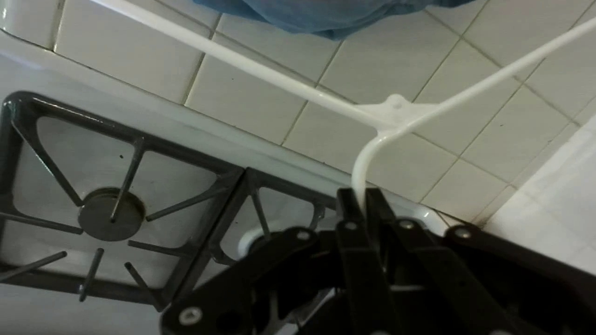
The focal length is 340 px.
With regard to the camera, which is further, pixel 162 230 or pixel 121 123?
pixel 162 230

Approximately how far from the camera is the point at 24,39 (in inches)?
11.13

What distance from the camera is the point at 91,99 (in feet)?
1.064

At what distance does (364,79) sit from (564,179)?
345 millimetres

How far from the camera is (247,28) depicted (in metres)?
0.312

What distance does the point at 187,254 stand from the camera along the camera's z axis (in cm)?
43.3

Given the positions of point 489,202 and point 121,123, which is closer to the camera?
point 121,123

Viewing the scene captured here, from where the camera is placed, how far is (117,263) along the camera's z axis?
1.483 ft

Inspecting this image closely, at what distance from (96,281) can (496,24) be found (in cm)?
57.6

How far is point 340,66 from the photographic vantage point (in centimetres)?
34.8

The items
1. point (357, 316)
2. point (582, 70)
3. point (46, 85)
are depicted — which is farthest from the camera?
point (582, 70)

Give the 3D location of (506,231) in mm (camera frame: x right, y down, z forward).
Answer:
(318, 95, 527)

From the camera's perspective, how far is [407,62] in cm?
36.2

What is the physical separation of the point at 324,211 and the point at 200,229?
0.553ft

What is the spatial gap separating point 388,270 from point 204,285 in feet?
0.236

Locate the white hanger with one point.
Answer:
(395, 116)

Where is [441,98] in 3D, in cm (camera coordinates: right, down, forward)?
(16.4, -8.2, 39.5)

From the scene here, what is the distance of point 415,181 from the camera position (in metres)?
0.467
